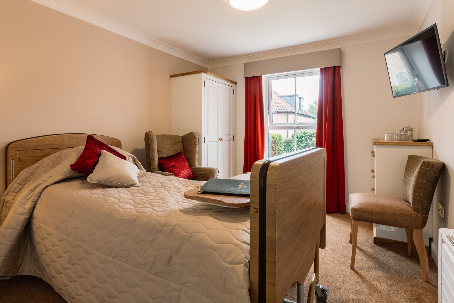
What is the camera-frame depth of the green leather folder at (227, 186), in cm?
125.2
